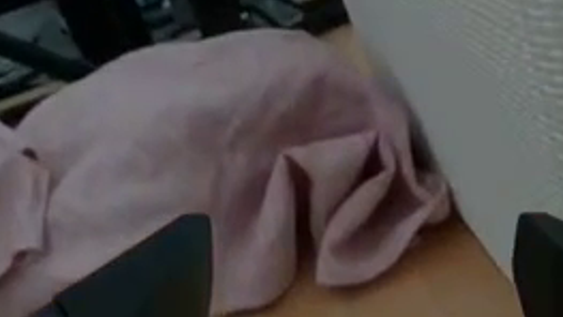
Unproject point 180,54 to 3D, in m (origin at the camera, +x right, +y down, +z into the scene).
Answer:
(-0.067, -0.070, 0.464)

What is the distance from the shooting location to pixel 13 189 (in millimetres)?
415

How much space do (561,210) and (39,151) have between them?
1.175 feet

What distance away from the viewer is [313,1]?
31.41 inches

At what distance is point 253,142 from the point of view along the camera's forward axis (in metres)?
0.401

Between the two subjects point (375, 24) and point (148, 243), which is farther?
point (375, 24)

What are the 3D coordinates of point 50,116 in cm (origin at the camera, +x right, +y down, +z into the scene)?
(-16.7, -3.1, 50.2)

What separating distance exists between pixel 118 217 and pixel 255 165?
8.3cm

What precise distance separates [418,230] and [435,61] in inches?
5.38

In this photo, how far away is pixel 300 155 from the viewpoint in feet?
1.279

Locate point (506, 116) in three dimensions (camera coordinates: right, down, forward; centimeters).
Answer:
(7.5, -1.4, 23.0)

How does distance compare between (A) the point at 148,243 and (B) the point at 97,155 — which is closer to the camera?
(A) the point at 148,243

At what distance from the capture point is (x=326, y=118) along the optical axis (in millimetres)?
399

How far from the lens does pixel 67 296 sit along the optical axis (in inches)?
3.10

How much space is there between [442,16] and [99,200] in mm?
235

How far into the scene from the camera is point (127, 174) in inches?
15.89

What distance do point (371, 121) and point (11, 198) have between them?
21.5cm

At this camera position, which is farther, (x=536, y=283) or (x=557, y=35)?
(x=557, y=35)

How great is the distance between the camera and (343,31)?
749mm

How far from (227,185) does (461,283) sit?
0.141 meters

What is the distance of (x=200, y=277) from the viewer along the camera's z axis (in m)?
0.097

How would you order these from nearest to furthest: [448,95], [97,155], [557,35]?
1. [557,35]
2. [448,95]
3. [97,155]

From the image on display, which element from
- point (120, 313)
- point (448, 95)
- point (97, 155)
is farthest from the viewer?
point (97, 155)
